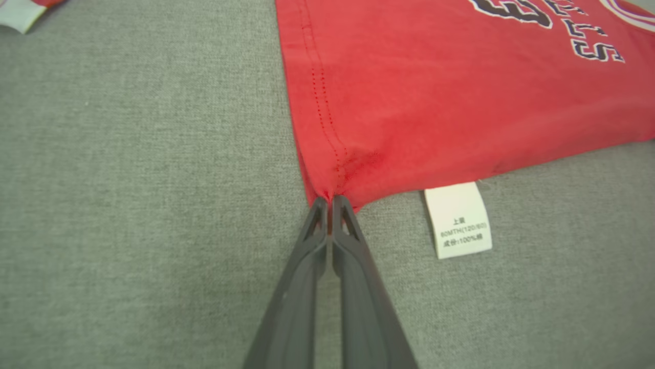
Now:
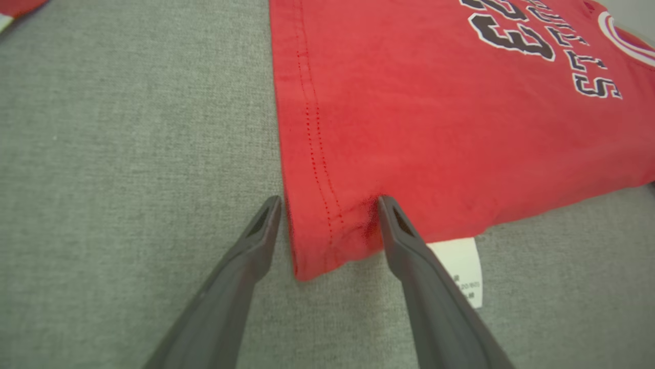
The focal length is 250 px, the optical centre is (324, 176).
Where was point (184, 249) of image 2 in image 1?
[205, 195]
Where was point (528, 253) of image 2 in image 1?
[534, 202]
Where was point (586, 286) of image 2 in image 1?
[597, 236]
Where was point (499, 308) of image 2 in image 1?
[508, 253]
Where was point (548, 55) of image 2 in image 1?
[545, 23]
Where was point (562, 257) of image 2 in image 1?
[569, 206]
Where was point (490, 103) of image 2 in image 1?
[488, 66]
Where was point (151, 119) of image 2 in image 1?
[171, 85]
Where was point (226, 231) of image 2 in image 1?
[243, 179]
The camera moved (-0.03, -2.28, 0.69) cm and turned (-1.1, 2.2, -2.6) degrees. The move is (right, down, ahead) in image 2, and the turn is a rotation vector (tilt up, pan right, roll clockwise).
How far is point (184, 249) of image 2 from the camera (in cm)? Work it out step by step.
Match in image 1: (205, 195)
Lens distortion: small
Corrected for the turn = (205, 195) rotated by (1.1, -2.2, 2.6) degrees = (192, 185)
Disparity in y = 185 − 249 = -64 px
Pixels from centre = 185 − 176 = 9 px
Depth = (focal length × move down − pixels from centre × move ahead) / disparity = (250 × (-2.28) − 9 × 0.69) / (-64) = (-570 − 6.21) / (-64) = -576.21 / (-64) = 9.0 cm
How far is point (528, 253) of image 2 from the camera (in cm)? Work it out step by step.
Match in image 1: (534, 202)
Lens distortion: too large to triangulate
Estimated depth ≈ 11.8 cm
